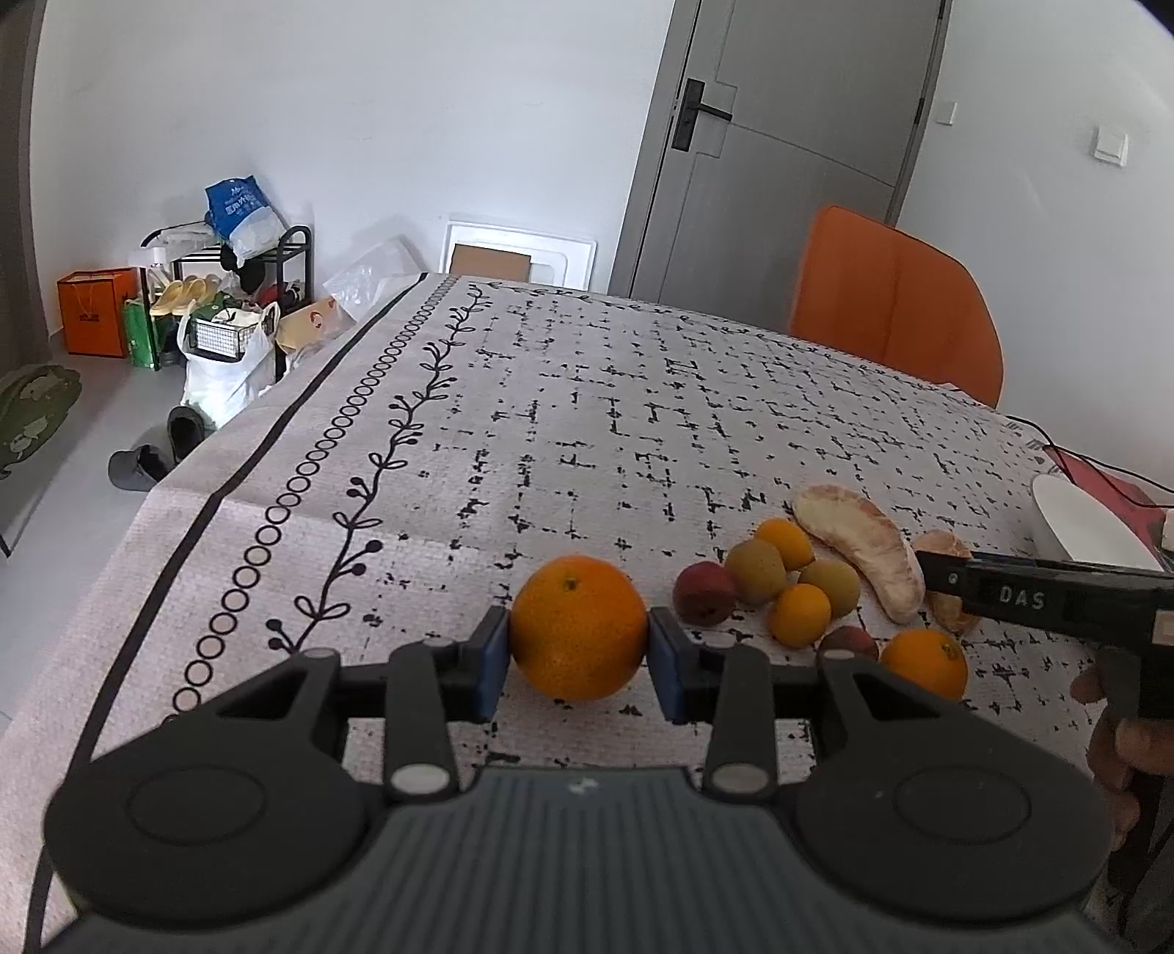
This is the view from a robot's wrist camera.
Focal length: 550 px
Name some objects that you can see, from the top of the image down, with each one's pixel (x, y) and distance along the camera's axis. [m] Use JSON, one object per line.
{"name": "blue plastic bag", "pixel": [240, 212], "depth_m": 1.287}
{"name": "white plastic bag", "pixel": [262, 230], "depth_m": 1.356}
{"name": "black metal rack", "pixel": [296, 242], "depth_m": 1.502}
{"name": "white plastic bag", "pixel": [174, 243], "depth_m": 1.295}
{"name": "white plastic bag", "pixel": [373, 279], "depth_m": 1.424}
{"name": "orange chair", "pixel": [869, 289], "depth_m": 0.730}
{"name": "white plastic bag", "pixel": [219, 390], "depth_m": 1.322}
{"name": "black shoe", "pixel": [186, 428], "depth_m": 1.302}
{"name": "black shoe", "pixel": [139, 469], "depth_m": 1.093}
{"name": "olive green fruit", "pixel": [758, 571], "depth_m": 0.208}
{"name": "olive green fruit", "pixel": [838, 580], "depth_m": 0.211}

